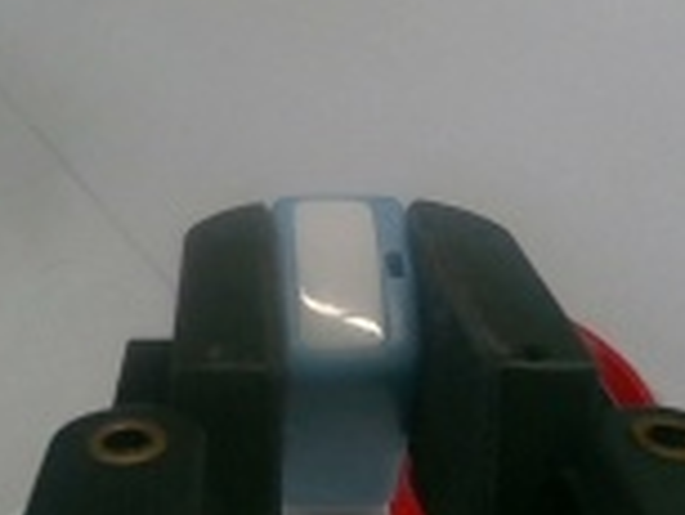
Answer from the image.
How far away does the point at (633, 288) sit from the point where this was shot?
Somewhere near 25.0 cm.
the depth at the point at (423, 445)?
It's roughly 9.0 cm from the lens.
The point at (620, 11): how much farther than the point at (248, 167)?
Close to 5.0 cm.
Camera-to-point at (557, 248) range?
Looks like 26.0 cm.
